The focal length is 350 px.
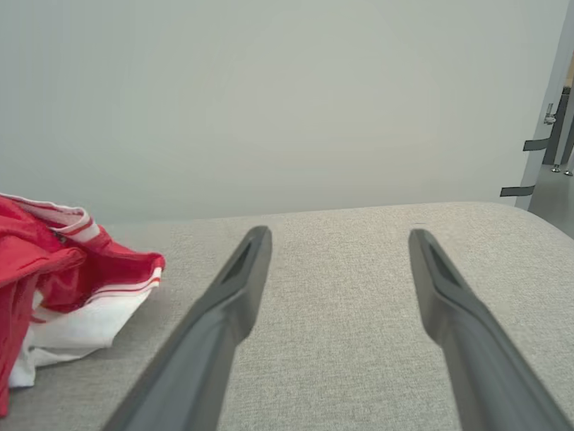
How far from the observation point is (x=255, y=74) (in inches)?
20.57

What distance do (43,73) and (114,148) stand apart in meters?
0.14

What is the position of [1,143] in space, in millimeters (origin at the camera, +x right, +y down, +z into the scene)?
(-470, -120, 609)

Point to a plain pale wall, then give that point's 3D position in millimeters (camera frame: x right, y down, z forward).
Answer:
(229, 73), at (-85, -212, 526)

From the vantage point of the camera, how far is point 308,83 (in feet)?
1.71

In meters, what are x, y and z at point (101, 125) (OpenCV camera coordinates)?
(-0.296, -0.145, 0.584)

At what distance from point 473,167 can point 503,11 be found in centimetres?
24.2

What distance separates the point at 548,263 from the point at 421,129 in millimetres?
298

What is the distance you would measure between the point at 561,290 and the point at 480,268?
2.77 inches

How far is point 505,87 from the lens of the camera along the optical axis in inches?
19.74

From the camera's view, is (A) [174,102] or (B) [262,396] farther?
(A) [174,102]

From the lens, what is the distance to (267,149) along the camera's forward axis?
1.904 ft

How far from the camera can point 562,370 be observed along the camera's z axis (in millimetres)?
218

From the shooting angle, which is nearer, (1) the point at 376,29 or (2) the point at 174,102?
(1) the point at 376,29

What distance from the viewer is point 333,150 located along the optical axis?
0.57 m

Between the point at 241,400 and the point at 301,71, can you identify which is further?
the point at 301,71

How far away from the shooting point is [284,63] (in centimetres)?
51.1

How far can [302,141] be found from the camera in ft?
1.87
